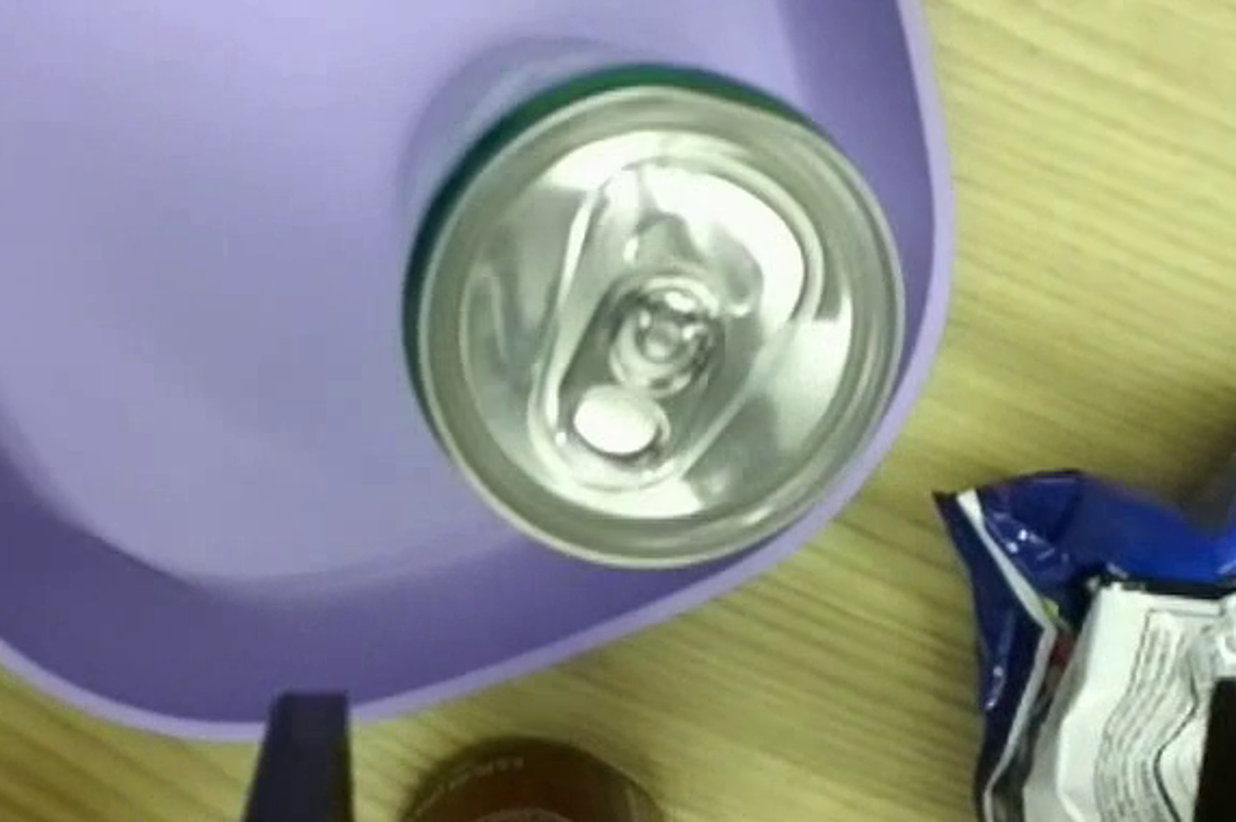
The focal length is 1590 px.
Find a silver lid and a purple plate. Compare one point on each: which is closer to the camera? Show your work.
Silver lid: pixel (652, 288), depth ≈ 17.0 cm
Purple plate: pixel (66, 44), depth ≈ 26.2 cm
Compare the depths: 17.0 < 26.2
Answer: silver lid
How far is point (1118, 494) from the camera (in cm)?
25.3
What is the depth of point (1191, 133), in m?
0.271
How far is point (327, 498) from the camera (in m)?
0.288
